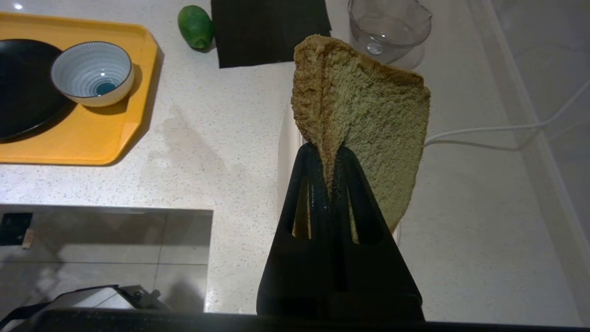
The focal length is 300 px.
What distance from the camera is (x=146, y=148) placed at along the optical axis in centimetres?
50.8

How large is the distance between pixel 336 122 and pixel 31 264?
1542mm

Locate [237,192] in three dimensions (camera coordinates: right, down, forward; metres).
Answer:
(-0.099, 0.042, 0.498)

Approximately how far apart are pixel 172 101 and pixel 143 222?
35.60 inches

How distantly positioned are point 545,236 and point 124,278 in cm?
135.0

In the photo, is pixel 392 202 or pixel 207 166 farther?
pixel 207 166

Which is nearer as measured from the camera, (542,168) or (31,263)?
(542,168)

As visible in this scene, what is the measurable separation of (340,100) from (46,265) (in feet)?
4.962

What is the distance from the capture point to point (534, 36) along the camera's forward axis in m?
0.607

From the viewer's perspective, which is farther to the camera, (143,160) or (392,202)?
(143,160)

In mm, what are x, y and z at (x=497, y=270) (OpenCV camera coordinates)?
(335, 174, 497)

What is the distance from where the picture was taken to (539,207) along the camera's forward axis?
1.834 ft

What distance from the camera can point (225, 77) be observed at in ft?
1.952

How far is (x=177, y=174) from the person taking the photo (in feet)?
1.632

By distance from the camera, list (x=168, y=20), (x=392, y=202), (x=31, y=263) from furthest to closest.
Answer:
1. (x=31, y=263)
2. (x=168, y=20)
3. (x=392, y=202)

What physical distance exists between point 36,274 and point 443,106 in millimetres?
1530

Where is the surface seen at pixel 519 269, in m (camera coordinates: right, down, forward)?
(0.378, 0.173, 0.502)

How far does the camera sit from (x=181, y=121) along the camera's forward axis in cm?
53.9

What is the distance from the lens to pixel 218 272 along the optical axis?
17.33 inches

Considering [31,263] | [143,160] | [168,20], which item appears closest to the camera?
[143,160]

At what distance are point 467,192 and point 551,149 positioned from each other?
0.182 metres

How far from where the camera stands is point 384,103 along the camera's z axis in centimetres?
13.8

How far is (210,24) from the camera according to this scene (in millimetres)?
582
